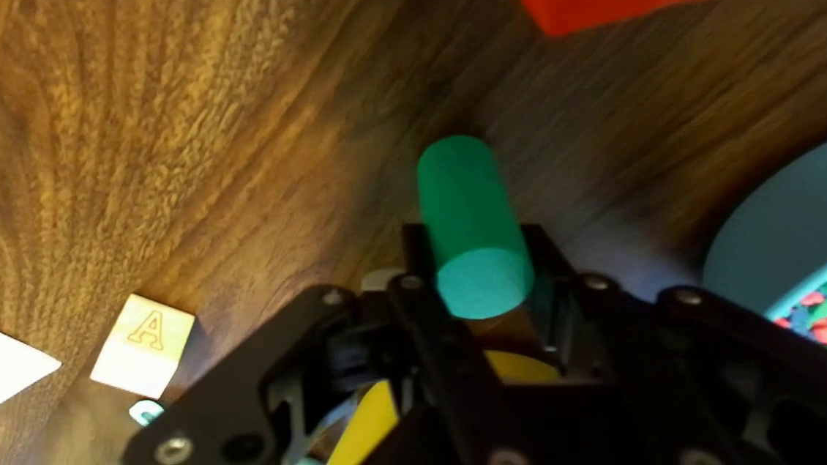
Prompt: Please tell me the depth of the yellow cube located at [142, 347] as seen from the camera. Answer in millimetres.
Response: 228 millimeters

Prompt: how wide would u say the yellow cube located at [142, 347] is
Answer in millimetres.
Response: 32 millimeters

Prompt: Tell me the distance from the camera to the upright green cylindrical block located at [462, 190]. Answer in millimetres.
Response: 160 millimeters

